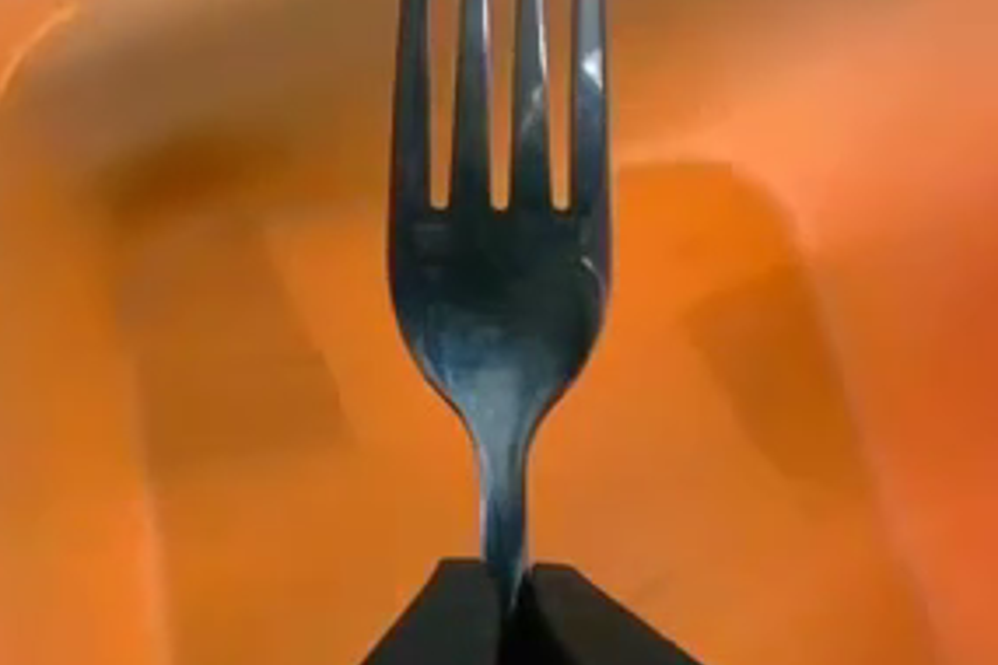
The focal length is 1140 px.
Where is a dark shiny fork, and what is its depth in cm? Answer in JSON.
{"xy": [502, 274], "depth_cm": 10.6}
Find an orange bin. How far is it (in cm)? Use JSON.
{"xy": [943, 470], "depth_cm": 15.9}
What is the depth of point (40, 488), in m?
0.136
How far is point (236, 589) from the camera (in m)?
0.159
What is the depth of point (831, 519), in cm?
16.8
